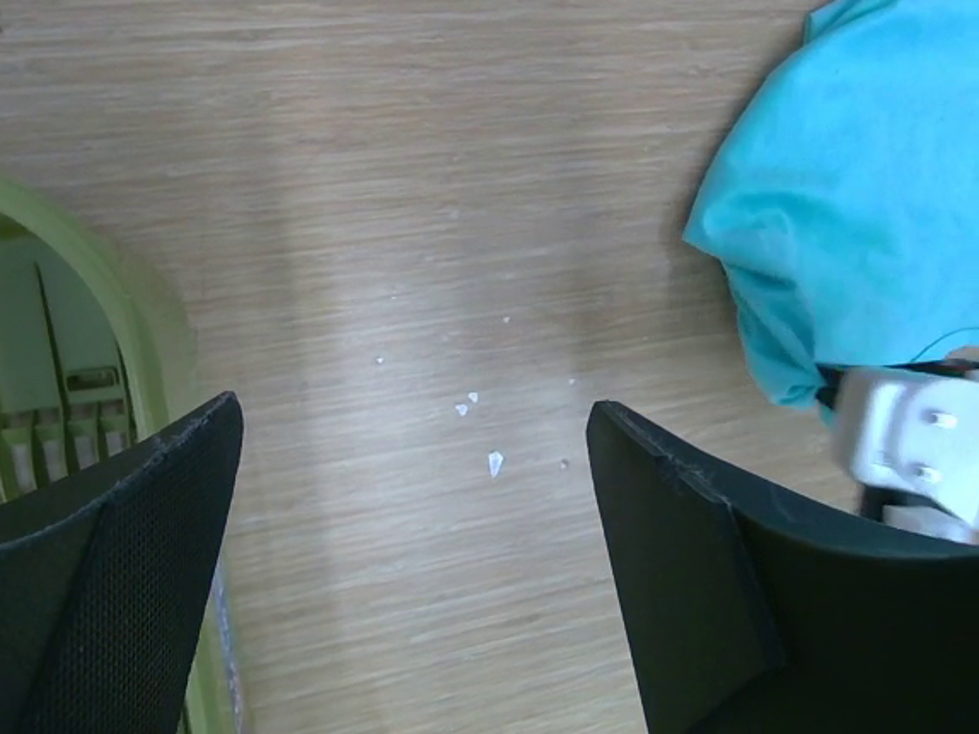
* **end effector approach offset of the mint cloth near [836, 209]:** 25.0 cm.
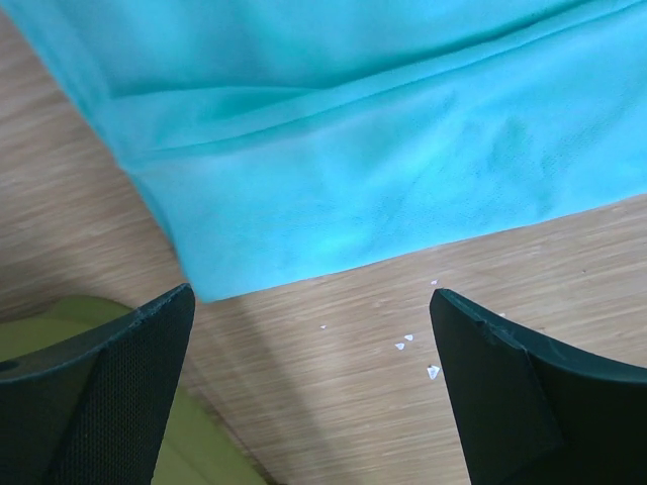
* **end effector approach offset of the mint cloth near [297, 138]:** 8.9 cm.
